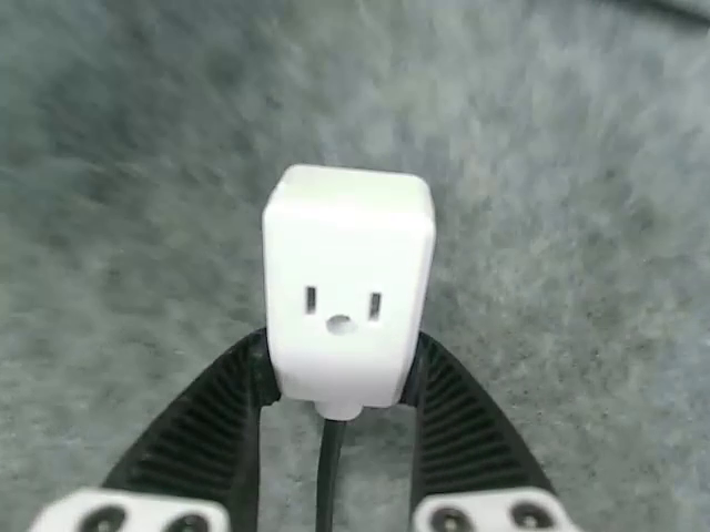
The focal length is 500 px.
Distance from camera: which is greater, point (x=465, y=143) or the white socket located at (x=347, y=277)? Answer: point (x=465, y=143)
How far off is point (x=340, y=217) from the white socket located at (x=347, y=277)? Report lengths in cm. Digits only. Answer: 1.3
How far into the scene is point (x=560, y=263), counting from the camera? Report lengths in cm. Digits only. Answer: 13.9
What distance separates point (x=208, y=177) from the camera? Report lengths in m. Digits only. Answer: 0.127
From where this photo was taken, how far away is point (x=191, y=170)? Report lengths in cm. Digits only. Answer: 12.6
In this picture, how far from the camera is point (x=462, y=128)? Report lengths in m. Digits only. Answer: 0.131
